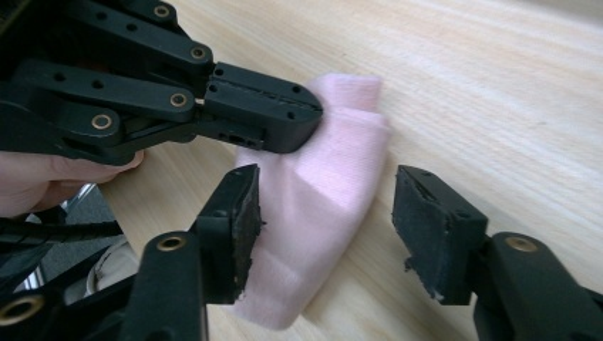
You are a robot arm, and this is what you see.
The estimated depth of the point at <445, 321> from the camera is 10.5 cm.
Comparing the point at <189, 157> and the small pink cloth at <334, 164>, the more distant object is the point at <189, 157>.
Between the point at <316, 195> and the point at <76, 273>, the nearer to the camera turns out to be the point at <316, 195>.
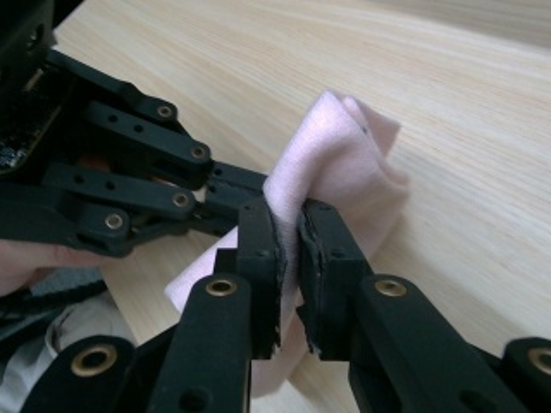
The estimated depth of the point at <472, 59> from the camera is 16.9 cm.
Comparing the point at <181, 267> and the point at <112, 133>, the more distant object is the point at <181, 267>.
Between the point at <119, 315> and the point at <513, 217>, the nearer to the camera turns out to be the point at <513, 217>.
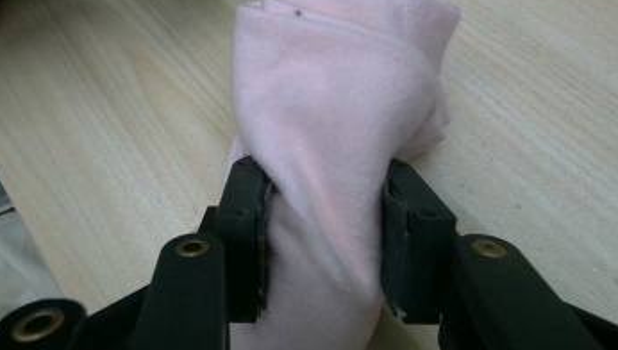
The estimated depth of the rolled pink cloth at <336, 129> from the camera is 8.2 cm.
Comparing the point at <27, 104> and the point at <356, 84>, the more distant object is the point at <27, 104>.
Between the point at <181, 149> and the point at <354, 116>, the nearer to the camera turns out to be the point at <354, 116>.
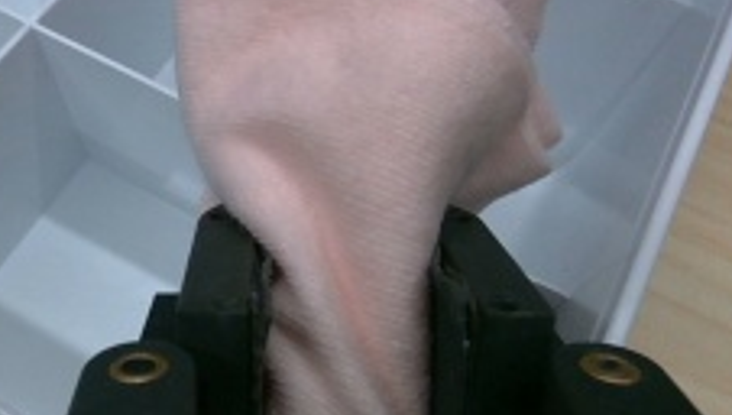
The estimated depth of the rolled pink cloth at <367, 118> from the camera is 8.3 cm.
Comparing the point at <102, 66> and the point at <448, 124>, the more distant object is the point at <102, 66>.
Between the point at <331, 241> and the point at <56, 244>, the nearer to the camera turns out to be the point at <331, 241>.
